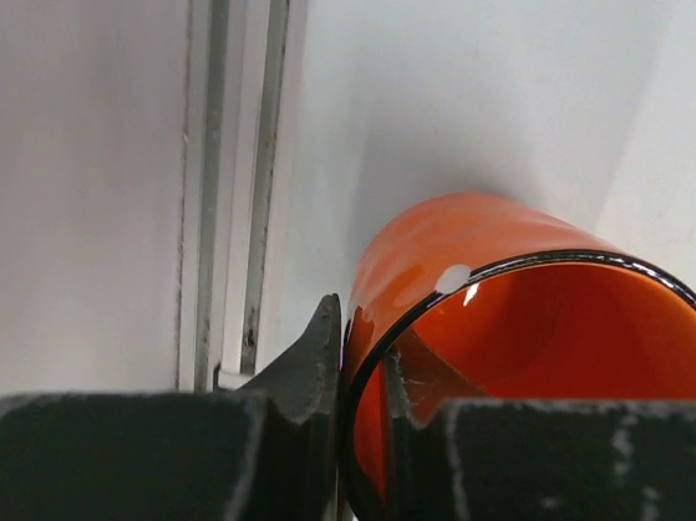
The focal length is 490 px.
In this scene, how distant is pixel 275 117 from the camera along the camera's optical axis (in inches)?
7.32

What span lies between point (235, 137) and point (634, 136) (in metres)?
0.147

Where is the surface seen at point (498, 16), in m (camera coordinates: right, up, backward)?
(0.050, 0.081, -0.157)

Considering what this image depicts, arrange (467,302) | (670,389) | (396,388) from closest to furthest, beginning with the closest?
(396,388), (670,389), (467,302)

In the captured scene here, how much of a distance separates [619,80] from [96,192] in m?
0.195

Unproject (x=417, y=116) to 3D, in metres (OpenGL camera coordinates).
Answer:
(0.025, 0.052, -0.173)

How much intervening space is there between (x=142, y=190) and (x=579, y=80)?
176 mm

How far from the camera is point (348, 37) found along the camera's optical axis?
0.556 ft

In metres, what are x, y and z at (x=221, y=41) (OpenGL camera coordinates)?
(-0.047, 0.082, -0.181)

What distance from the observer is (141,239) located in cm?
22.1

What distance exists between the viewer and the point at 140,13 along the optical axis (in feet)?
0.589

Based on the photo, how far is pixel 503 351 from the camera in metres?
0.171

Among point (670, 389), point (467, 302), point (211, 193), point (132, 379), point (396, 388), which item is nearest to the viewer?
point (396, 388)

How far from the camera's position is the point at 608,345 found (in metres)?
0.137

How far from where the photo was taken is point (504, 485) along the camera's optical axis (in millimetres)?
31

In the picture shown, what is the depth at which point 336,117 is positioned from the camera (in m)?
0.179

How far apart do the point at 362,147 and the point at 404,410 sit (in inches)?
5.07

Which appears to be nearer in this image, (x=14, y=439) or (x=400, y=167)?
(x=14, y=439)

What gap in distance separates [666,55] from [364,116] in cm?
10.2

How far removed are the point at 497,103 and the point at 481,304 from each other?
2.81 inches

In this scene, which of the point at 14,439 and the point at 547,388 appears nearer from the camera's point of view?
the point at 14,439

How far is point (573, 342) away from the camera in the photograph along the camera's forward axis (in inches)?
6.00

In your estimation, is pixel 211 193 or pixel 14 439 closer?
pixel 14 439
